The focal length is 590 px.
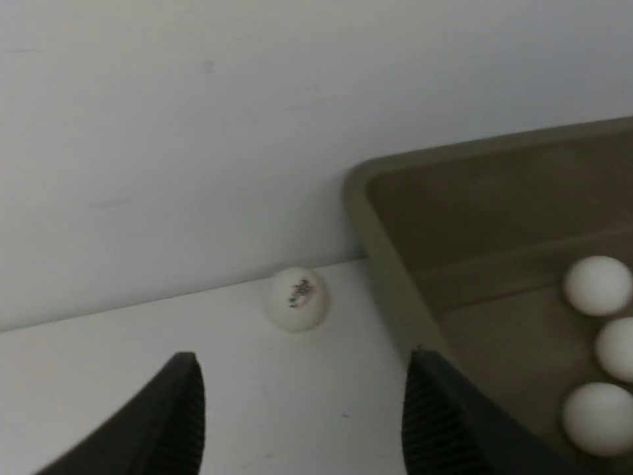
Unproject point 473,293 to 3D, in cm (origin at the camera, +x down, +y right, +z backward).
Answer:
(4.0, 10.9, -42.2)

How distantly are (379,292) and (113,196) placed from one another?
0.177m

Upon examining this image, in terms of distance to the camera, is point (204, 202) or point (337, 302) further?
point (337, 302)

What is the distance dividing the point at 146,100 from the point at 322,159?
0.112 m

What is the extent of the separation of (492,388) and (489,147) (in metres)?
0.149

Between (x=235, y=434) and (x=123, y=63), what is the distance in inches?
7.93

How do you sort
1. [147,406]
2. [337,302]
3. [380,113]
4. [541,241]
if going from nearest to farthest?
[147,406], [380,113], [337,302], [541,241]

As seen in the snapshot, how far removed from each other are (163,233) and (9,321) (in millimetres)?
111

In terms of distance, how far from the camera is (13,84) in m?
0.253

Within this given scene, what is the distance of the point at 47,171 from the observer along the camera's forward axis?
0.291 m

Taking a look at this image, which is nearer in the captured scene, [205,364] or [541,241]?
[205,364]

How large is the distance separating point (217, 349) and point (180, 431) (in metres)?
0.271

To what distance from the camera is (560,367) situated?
391mm

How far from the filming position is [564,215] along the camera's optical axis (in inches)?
17.53

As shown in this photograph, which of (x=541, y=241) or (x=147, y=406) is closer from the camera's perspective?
(x=147, y=406)

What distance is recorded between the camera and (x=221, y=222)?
0.362 metres

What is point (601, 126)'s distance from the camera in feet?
1.324

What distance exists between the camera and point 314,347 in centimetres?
37.4

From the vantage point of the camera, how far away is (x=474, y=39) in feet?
1.066

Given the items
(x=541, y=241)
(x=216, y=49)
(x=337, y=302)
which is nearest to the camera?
(x=216, y=49)

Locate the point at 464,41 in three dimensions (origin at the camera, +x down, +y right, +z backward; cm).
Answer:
(-10.4, 7.9, -32.4)

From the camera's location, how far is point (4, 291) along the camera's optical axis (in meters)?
0.339

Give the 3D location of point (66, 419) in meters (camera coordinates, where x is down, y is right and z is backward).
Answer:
(0.099, -0.136, -0.319)
